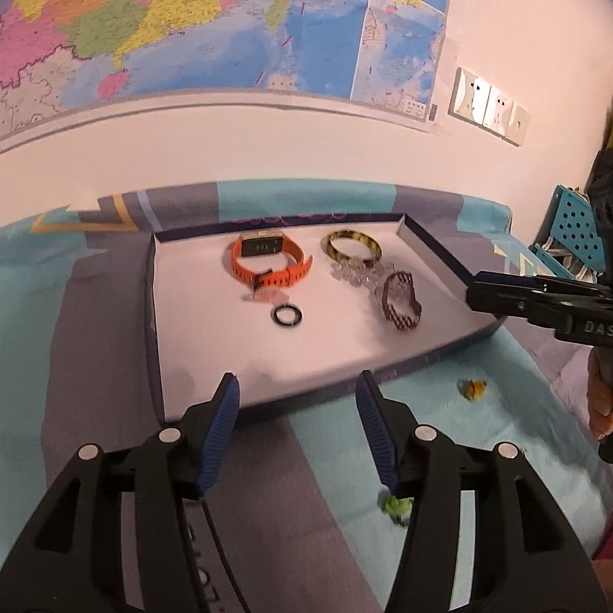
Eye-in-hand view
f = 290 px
the orange watch - width (mm) = 69
the orange watch depth (from camera) (mm) = 269
